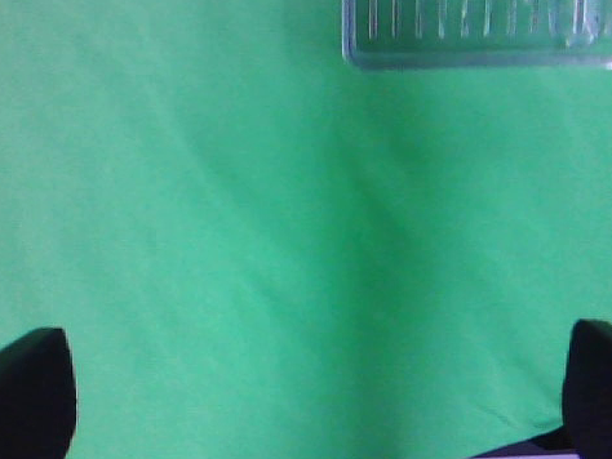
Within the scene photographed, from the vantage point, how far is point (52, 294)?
33.2cm

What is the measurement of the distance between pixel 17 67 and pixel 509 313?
0.276 meters

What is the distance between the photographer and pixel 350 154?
31.8cm

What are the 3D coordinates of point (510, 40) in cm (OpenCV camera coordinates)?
(9.9, -9.2, 30.5)

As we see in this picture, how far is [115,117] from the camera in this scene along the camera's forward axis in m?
0.311

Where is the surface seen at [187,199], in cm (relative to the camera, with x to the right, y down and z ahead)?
(-5.9, -1.5, 32.2)

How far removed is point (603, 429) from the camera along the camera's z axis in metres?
0.109

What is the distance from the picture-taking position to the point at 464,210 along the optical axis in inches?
12.88

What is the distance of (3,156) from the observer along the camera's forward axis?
0.314 m

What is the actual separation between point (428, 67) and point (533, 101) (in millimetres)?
56

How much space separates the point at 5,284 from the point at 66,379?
23.7 cm

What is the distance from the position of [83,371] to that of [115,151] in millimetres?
119

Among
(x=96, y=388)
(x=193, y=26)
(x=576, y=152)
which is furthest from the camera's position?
(x=96, y=388)

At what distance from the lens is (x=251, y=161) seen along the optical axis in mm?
318

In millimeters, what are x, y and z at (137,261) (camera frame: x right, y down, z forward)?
(-86, 16, 329)

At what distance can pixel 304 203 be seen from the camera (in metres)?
0.324

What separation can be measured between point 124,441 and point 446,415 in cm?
17.5

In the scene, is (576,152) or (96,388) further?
(96,388)

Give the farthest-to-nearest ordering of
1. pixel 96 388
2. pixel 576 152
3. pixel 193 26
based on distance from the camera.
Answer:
pixel 96 388
pixel 576 152
pixel 193 26

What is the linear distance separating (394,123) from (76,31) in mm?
158

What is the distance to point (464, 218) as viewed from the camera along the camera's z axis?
32.8 centimetres

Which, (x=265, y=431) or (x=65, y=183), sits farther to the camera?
(x=265, y=431)

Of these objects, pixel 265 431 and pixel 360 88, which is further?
pixel 265 431
